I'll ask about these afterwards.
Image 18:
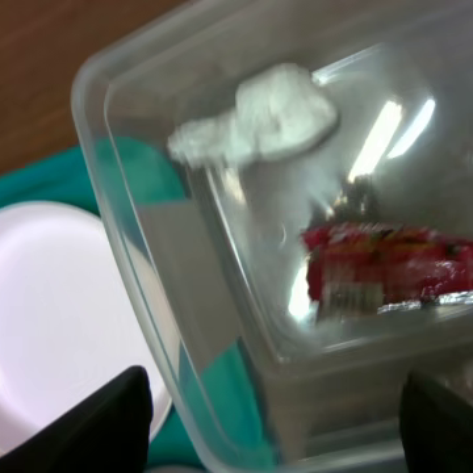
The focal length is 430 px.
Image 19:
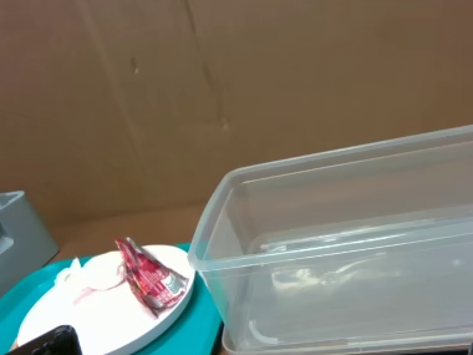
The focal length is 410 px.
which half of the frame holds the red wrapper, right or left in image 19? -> Left
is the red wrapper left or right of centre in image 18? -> Right
